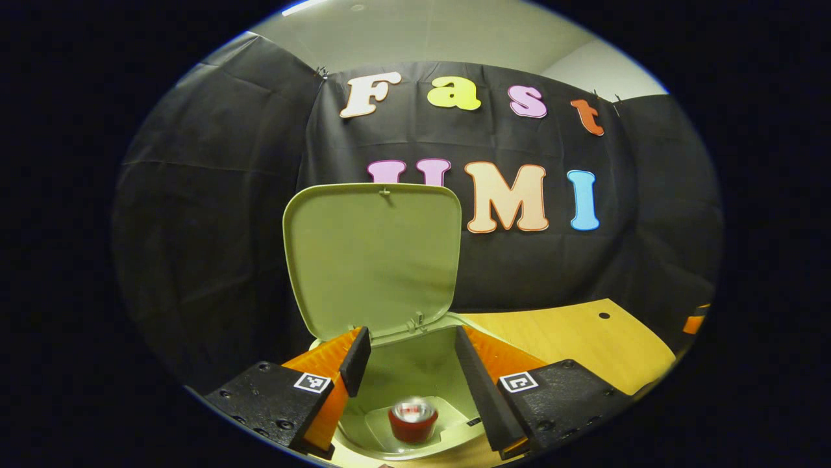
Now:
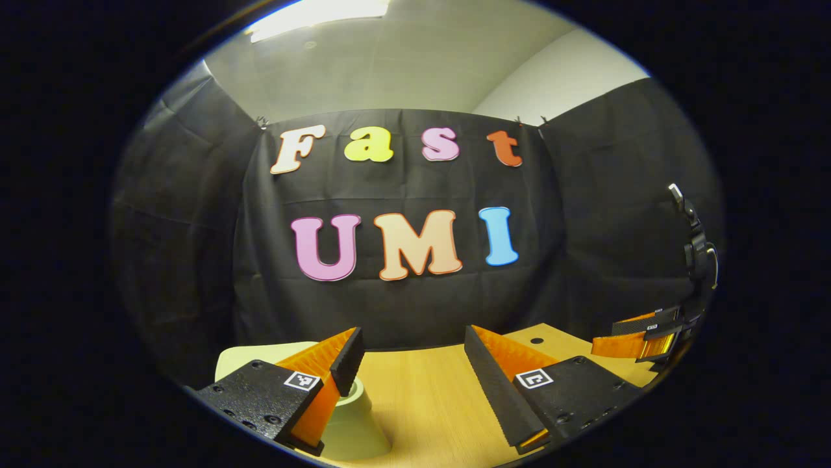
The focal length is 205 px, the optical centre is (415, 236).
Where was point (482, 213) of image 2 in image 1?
[570, 174]
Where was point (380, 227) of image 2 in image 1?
[470, 175]
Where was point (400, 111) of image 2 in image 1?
[481, 66]
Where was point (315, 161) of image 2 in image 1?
[393, 105]
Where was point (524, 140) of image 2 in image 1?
[604, 113]
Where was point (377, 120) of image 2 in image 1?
[458, 71]
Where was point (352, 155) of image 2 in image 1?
[436, 101]
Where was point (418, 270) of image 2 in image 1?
[507, 224]
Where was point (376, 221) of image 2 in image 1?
[467, 168]
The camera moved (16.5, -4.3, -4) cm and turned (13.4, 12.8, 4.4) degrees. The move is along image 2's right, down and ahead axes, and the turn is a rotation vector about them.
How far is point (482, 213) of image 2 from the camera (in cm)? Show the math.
In image 1: (570, 174)
Lens distortion: too large to triangulate
Depth by eye ~ 83.7 cm
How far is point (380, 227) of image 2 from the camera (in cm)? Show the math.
In image 1: (470, 175)
Lens distortion: too large to triangulate
Depth by eye ~ 78.1 cm
